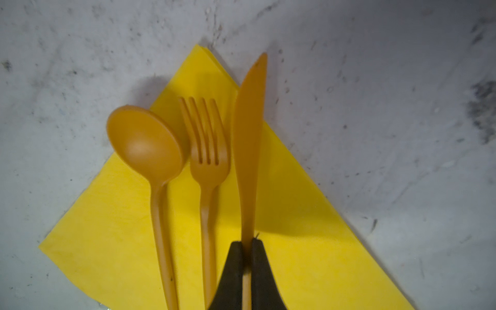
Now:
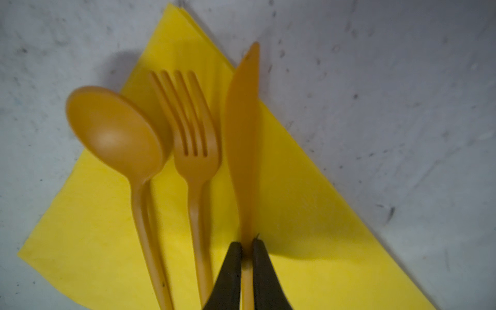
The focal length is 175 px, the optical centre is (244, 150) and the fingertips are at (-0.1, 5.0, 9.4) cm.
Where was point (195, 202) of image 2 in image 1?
[206, 204]
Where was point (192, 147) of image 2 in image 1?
[206, 156]
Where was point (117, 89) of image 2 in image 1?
[149, 107]
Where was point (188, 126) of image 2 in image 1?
[205, 140]
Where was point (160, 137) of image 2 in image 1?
[182, 147]
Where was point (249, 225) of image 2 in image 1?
[250, 226]
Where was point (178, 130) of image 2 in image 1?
[196, 142]
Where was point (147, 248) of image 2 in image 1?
[160, 244]
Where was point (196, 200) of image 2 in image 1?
[207, 202]
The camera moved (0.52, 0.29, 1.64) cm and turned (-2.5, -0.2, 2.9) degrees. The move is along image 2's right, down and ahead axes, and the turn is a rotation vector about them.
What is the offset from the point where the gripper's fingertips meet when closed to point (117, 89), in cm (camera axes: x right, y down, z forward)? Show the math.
Same point in image 1: (149, 107)
Lens distortion: small
With the camera's turn undone = (149, 107) rotated by (2.5, 0.2, -2.9) degrees = (146, 104)
Parallax in x = 146 - 117 = 29 px
Pixels from centre = 146 - 244 = -98 px
Depth = (focal length * move right - pixels from centre * move ahead) / parallax = (175 * 0.52 - (-98) * 1.64) / 29 = (91 - (-160.72)) / 29 = 251.72 / 29 = 8.7 cm
Right of the camera: about -6.3 cm
Down from the camera: about -2.8 cm
Offset = (right, down, depth) - fingertips = (-6.3, -2.8, 8.7) - (-0.1, 5.0, 9.4) = (-6.2, -7.8, -0.7) cm
Is that point where the fingertips would close? no
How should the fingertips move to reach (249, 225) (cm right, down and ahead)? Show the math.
Same point in image 1: (250, 226)
Lens distortion: small
With the camera's turn undone = (250, 226) rotated by (2.5, 0.2, -2.9) degrees = (254, 217)
Parallax in y = 217 - 225 = -8 px, too small to triangulate
Estimated depth: about 8.9 cm
Right of the camera: about 0.3 cm
Down from the camera: about 3.6 cm
Offset = (right, down, depth) - fingertips = (0.3, 3.6, 8.9) - (-0.1, 5.0, 9.4) = (0.4, -1.4, -0.5) cm
Is that point where the fingertips would close? maybe
